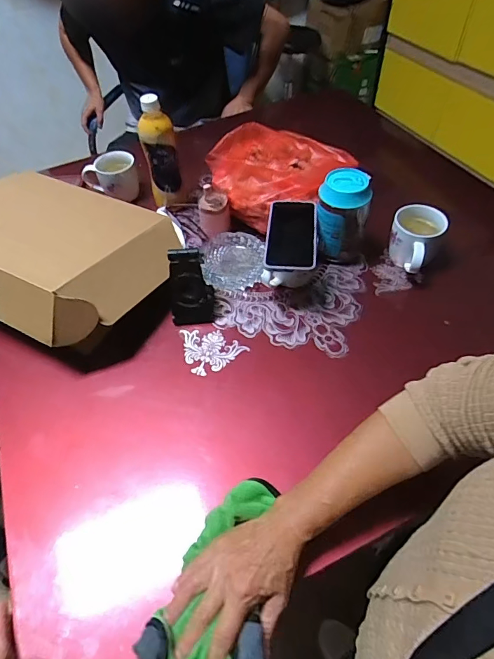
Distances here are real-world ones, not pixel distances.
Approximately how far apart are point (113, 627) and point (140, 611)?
0.098 feet

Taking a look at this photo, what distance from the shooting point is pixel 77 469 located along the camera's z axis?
21.07 inches

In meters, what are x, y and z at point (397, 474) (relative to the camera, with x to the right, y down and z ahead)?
(0.150, 0.144, 0.430)

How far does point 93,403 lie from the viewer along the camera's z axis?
0.587 meters

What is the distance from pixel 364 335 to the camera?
0.652 m

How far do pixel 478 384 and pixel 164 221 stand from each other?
515 mm

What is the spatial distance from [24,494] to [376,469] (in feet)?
1.376

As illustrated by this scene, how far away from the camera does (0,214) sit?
2.174ft

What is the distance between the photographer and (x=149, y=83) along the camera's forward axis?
128.5 centimetres

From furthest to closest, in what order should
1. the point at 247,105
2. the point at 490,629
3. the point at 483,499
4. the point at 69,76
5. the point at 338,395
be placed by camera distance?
the point at 69,76
the point at 247,105
the point at 338,395
the point at 483,499
the point at 490,629

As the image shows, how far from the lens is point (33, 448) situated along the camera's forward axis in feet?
1.794

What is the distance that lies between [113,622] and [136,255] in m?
0.466

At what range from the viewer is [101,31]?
115.4cm

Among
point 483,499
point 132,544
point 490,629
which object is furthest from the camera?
point 132,544

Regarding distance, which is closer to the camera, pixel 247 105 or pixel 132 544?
pixel 132 544

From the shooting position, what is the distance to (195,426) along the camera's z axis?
0.571 meters

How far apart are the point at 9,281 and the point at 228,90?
106.0 centimetres

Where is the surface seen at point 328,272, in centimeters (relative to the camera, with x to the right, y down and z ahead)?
(14.1, -10.0, 73.1)

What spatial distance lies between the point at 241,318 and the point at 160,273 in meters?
0.148

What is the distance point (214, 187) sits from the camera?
30.06 inches

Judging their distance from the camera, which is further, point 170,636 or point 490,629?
point 170,636

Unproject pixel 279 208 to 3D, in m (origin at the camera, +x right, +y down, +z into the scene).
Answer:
(0.053, -0.200, 0.681)

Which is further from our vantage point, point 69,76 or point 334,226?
point 69,76
